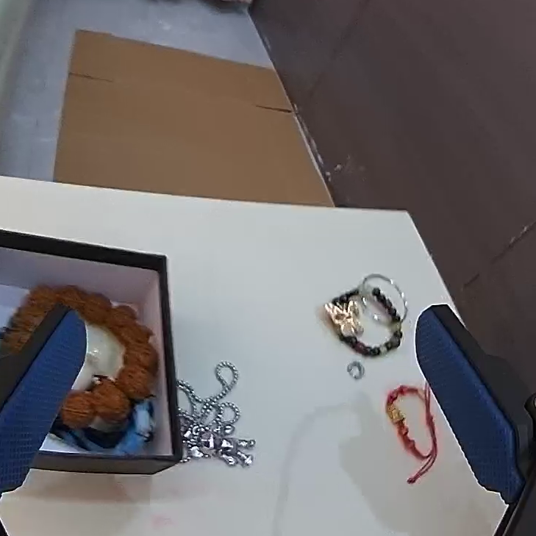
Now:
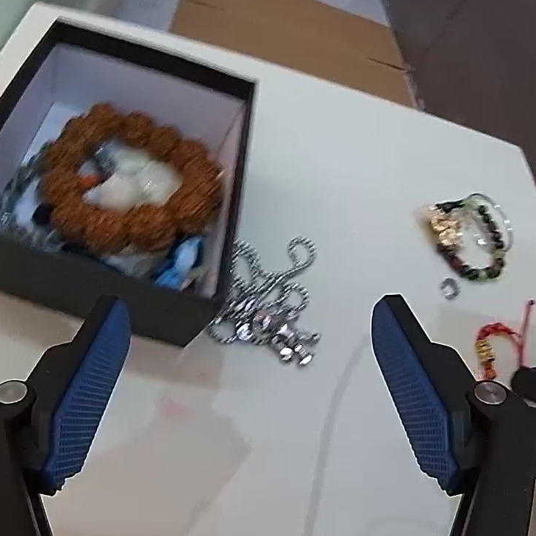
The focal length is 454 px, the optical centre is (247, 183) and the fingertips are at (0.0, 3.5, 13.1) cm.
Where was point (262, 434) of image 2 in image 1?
[228, 529]
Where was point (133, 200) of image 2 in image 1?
[89, 378]
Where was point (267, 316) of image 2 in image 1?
[210, 436]
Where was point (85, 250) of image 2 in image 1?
[65, 428]
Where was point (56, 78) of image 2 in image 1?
out of view
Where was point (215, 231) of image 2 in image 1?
[159, 391]
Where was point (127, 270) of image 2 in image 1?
[101, 439]
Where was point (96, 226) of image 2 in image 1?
[69, 409]
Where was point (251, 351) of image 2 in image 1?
[205, 463]
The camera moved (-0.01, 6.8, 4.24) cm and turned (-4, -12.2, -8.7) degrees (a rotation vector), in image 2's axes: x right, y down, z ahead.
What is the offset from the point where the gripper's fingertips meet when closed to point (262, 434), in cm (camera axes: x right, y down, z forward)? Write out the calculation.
Match in image 1: (228, 529)
Lens distortion: too large to triangulate
Estimated depth ≈ 17.5 cm
Right of the camera ≈ 0.6 cm
Down from the camera ≈ 10.9 cm
Offset = (right, down, depth) - fingertips = (0.6, 10.9, 17.5) - (0.0, 3.5, 13.1) = (0.6, 7.4, 4.4) cm
Would the fingertips close on that exact spot? no
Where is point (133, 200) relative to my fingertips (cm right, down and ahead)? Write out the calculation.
Match in image 1: (89, 378)
Lens distortion: too large to triangulate
Estimated depth ≈ 18.8 cm
Right of the camera = (x - centre x) * depth / focal length = (133 - 247) * 18.8 / 454 = -4.7 cm
Down from the camera = (y - centre y) * depth / focal length = (200 - 183) * 18.8 / 454 = 0.7 cm
Offset = (right, down, depth) - fingertips = (-4.7, 0.7, 18.8) - (0.0, 3.5, 13.1) = (-4.7, -2.8, 5.7) cm
Would the fingertips close on that exact spot? no
